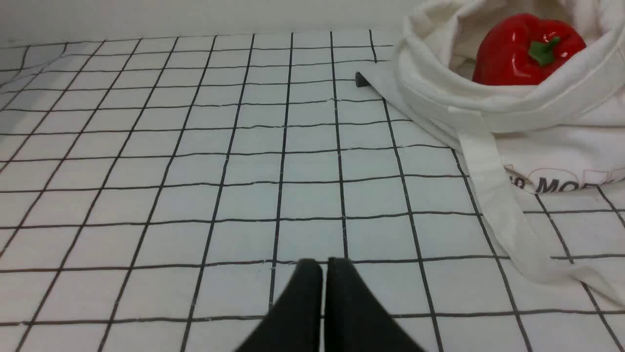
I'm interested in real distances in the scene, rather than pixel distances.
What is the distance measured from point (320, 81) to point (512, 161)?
0.210m

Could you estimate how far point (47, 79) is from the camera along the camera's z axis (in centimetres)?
46.7

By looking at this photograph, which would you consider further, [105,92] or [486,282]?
[105,92]

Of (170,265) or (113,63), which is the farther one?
(113,63)

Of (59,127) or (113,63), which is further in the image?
(113,63)

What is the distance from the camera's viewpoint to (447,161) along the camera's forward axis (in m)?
0.350

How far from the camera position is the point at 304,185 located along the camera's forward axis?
337mm

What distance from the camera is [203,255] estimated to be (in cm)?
29.0

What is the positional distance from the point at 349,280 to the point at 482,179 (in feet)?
0.788

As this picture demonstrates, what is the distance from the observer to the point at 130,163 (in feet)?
1.184

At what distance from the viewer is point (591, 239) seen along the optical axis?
289 mm

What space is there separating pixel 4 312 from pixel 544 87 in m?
0.357

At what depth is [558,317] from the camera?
25.0 cm

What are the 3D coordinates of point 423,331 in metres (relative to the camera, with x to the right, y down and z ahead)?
(0.060, 0.083, 0.247)

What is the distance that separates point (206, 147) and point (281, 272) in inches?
5.82

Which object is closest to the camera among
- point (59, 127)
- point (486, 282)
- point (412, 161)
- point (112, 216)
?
point (486, 282)

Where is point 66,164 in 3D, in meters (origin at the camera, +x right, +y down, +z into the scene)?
(-0.203, -0.014, 0.363)

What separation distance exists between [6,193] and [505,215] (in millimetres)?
362

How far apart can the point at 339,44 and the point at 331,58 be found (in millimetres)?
36

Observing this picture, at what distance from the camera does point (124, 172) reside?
1.160ft

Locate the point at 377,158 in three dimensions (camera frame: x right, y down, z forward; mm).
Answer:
(51, -19, 357)

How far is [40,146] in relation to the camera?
380 mm

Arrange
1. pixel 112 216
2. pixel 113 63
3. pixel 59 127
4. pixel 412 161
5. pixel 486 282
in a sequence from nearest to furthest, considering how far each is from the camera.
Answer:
pixel 486 282
pixel 112 216
pixel 412 161
pixel 59 127
pixel 113 63
